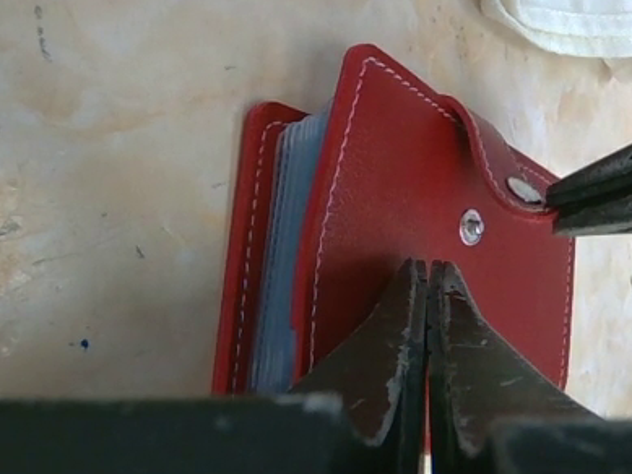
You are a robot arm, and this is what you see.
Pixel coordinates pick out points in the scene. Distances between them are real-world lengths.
Length of the straight line joining the spot at pixel x=619, y=215 and the spot at pixel x=535, y=327? No need to be exact. Use a full sentence. -> The vector from the spot at pixel x=619, y=215 to the spot at pixel x=535, y=327 has a length of 0.06 metres.
Length of the straight line joining the spot at pixel x=549, y=257 and the spot at pixel x=320, y=99? No need to be exact. Use a full sentence. -> The vector from the spot at pixel x=549, y=257 to the spot at pixel x=320, y=99 has a length of 0.08 metres.
Length of the straight line joining the spot at pixel x=379, y=323 and the spot at pixel x=462, y=18? No need to be exact. Use a full sentence. -> The vector from the spot at pixel x=379, y=323 to the spot at pixel x=462, y=18 has a length of 0.12 metres.
